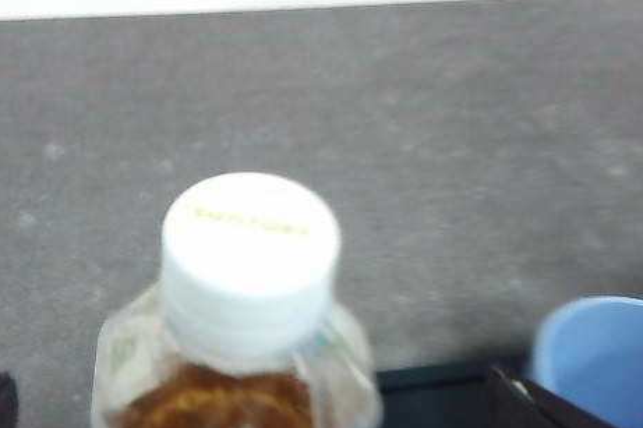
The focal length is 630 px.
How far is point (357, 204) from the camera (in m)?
0.44
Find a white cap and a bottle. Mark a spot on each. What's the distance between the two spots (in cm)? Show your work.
White cap: pixel (250, 240), depth ≈ 10.2 cm
Bottle: pixel (237, 409), depth ≈ 11.6 cm
Difference across the image ≈ 3.1 cm
Depth difference = 11.6 - 10.2 = 1.4 cm
Straight-line distance = sqrt(difference across the image^2 + depth difference^2) = sqrt(3.1^2 + 1.4^2) = 3.4 cm
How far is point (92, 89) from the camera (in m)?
0.52
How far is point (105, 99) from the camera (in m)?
0.51
